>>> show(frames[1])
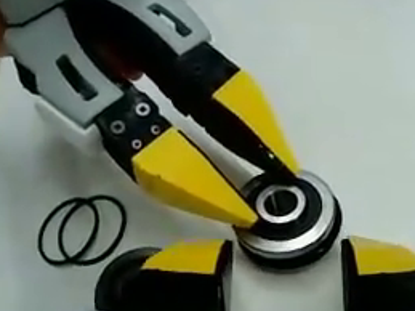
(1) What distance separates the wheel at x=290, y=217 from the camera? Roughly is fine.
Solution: 0.12 metres.
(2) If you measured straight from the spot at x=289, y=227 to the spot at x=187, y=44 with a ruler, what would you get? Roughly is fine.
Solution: 0.09 metres.
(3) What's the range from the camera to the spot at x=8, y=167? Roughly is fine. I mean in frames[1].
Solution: 0.23 metres.
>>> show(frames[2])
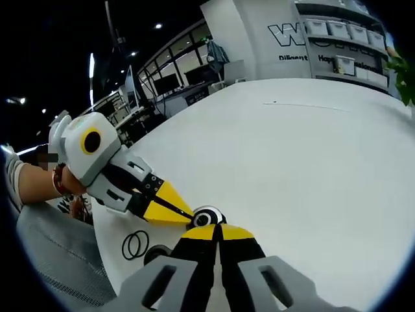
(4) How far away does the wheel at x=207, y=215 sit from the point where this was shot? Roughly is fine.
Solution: 0.14 metres.
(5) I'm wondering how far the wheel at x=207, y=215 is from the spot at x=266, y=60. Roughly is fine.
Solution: 2.60 metres.
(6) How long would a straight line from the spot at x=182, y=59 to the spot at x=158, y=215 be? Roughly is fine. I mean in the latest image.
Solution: 4.34 metres.
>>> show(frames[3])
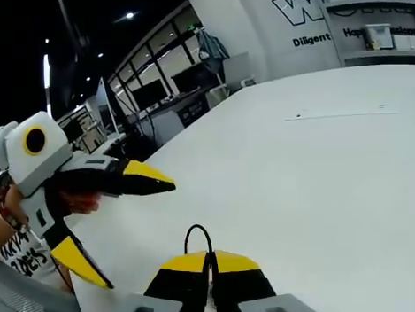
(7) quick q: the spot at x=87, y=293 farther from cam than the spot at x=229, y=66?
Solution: Nope.
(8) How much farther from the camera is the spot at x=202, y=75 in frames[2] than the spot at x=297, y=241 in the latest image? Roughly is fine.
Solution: 2.18 metres.
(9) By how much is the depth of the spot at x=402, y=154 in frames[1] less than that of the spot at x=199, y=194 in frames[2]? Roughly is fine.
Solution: 0.04 metres.
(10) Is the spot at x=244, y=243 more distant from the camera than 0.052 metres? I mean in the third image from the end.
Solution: Yep.
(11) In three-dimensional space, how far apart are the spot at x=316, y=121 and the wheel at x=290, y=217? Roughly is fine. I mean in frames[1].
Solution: 0.08 metres.
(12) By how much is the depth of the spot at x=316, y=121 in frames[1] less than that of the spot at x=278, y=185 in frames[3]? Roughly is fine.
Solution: 0.07 metres.
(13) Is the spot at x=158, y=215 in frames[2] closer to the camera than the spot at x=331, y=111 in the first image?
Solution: Yep.
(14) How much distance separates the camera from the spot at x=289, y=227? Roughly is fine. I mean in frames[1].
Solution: 0.12 metres.
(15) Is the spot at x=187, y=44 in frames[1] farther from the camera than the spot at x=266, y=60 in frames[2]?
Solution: Nope.
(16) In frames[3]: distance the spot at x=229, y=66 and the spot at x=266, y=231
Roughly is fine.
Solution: 2.39 metres.
